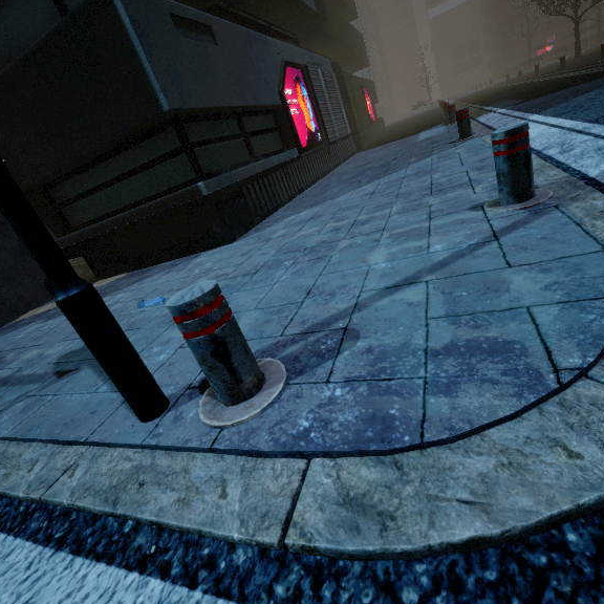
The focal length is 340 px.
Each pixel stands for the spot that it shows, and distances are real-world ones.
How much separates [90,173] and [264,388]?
6549mm

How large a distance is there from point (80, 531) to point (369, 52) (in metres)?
57.8

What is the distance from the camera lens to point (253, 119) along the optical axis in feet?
23.9

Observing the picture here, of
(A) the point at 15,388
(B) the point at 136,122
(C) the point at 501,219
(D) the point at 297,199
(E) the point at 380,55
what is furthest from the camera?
(E) the point at 380,55

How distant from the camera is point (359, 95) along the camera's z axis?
18428mm

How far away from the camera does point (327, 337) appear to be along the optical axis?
71.4 inches

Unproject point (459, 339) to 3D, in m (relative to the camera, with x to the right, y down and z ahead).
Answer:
(0.67, 0.16, 1.42)

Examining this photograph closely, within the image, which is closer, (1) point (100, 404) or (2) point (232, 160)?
(1) point (100, 404)

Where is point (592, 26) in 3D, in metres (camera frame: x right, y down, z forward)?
(35.48, -33.61, 39.35)

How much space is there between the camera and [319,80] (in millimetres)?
10627

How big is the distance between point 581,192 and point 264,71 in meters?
7.17

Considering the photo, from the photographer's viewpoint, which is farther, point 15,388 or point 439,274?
point 15,388

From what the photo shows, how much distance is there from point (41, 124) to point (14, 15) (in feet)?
5.32

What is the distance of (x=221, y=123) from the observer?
6201 millimetres

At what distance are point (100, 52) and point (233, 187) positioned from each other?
241 cm

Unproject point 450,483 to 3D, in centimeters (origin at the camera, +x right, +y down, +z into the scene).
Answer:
(42, 51, 95)

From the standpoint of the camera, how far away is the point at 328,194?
6.32m

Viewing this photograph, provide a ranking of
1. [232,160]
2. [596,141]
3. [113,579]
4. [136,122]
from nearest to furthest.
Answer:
[113,579] < [596,141] < [136,122] < [232,160]

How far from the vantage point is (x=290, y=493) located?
3.63ft

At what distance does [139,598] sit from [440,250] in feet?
7.48

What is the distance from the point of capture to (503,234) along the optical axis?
7.09ft

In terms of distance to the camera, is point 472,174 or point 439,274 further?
point 472,174

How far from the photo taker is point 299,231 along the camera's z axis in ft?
14.4
